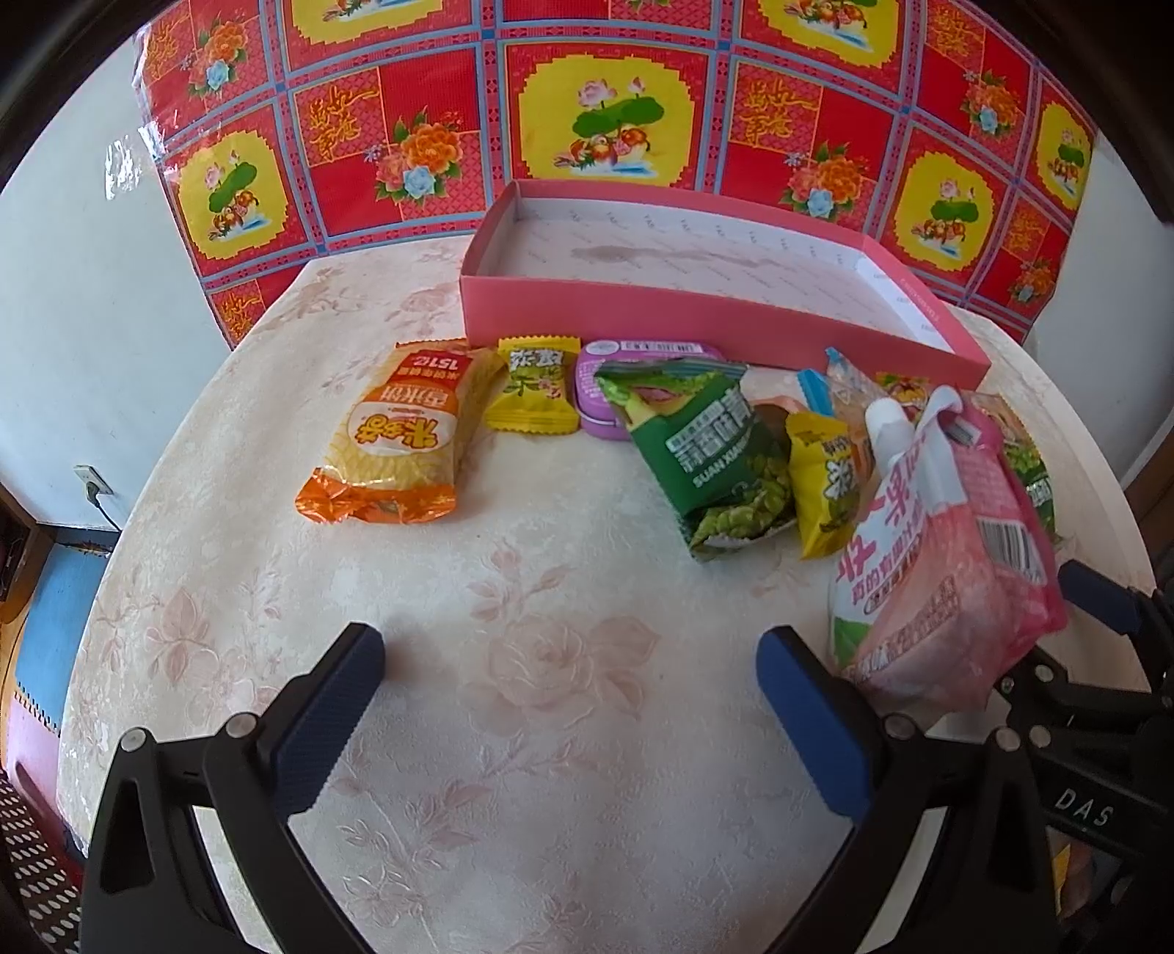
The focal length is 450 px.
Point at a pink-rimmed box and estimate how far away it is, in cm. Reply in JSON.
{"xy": [588, 260], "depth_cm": 24.8}
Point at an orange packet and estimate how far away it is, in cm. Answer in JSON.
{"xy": [393, 455], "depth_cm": 13.0}
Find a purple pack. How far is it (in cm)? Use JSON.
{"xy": [596, 415], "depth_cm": 15.8}
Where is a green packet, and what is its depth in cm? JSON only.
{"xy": [719, 465], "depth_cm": 11.5}
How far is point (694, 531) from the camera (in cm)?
12.2
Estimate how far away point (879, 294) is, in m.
0.26
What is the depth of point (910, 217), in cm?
25.2
